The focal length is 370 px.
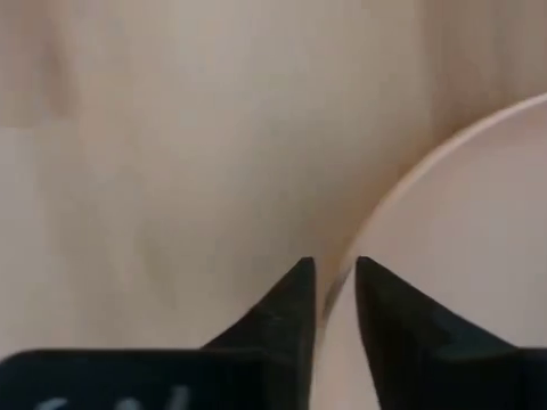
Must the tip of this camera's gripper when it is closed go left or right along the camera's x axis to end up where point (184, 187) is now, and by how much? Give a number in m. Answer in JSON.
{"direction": "left", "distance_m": 0.048}

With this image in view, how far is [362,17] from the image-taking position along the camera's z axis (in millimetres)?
112

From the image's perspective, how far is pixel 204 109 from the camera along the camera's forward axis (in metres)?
0.116

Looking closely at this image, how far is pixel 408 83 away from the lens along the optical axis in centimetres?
11.3

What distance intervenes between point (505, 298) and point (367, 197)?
0.057 meters

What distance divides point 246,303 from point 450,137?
8.6 centimetres

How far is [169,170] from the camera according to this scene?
0.119 metres

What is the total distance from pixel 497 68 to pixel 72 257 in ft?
0.488

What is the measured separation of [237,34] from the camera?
11.4 cm

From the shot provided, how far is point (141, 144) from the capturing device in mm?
118

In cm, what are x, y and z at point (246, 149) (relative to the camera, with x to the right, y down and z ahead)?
(-0.8, -1.7, 11.7)

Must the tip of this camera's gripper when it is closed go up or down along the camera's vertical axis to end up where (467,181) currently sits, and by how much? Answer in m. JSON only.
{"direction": "up", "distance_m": 0.026}

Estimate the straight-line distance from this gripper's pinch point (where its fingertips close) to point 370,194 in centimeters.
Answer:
2.7

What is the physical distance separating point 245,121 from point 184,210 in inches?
1.35

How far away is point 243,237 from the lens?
4.73 inches

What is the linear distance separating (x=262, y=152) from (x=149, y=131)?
0.116 feet

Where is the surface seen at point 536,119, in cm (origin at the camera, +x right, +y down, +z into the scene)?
(7.8, -2.6, 10.3)

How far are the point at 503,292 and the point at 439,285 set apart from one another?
23 millimetres

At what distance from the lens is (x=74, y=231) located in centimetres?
12.2

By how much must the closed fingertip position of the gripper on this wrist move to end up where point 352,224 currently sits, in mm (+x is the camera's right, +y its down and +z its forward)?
(6, -13, 11)

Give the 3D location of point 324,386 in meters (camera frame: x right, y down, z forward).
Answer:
(0.016, 0.058, 0.116)

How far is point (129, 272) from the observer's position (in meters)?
0.123
